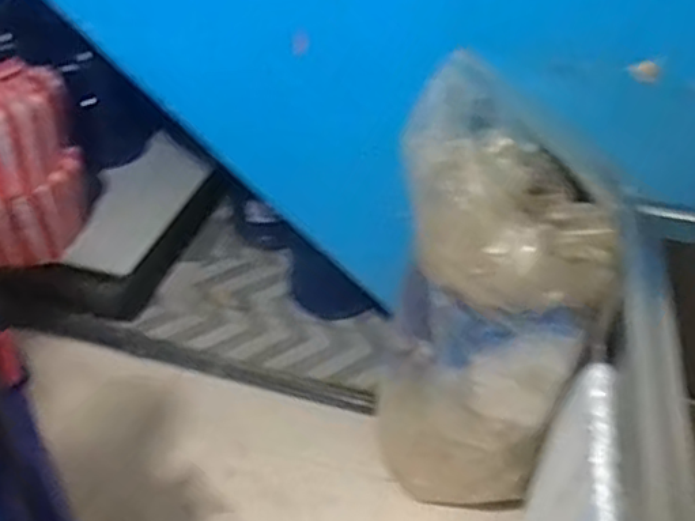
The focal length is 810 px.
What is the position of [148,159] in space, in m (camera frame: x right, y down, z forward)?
(-0.561, -0.285, 2.342)

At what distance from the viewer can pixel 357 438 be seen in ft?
5.943

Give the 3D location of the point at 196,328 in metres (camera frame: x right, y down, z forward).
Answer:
(-0.394, 0.178, 2.154)

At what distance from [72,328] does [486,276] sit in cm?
114.0

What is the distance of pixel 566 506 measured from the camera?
129.0 centimetres

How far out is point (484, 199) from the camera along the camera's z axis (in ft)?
4.498

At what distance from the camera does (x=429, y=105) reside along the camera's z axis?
4.666ft

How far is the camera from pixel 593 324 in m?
1.393

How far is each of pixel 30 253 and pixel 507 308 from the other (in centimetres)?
128.3

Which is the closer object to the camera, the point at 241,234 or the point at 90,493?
the point at 90,493

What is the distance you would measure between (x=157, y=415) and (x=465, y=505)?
744 millimetres

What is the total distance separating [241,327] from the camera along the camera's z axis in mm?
2143

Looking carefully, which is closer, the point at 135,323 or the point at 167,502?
the point at 167,502

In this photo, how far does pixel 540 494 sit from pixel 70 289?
1.216m

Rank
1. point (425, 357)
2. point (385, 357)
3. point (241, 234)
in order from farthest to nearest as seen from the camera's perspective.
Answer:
1. point (241, 234)
2. point (385, 357)
3. point (425, 357)

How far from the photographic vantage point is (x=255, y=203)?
2.368m

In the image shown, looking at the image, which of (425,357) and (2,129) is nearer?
(425,357)

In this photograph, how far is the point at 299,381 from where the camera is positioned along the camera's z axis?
2.029m

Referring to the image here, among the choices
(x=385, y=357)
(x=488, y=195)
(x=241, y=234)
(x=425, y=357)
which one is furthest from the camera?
(x=241, y=234)

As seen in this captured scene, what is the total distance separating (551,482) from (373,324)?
0.735 m

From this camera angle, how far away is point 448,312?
151.0 cm

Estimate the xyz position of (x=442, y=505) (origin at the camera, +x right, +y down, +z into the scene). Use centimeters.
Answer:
(20.4, 52.4, 172.3)

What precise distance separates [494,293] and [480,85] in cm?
36.8
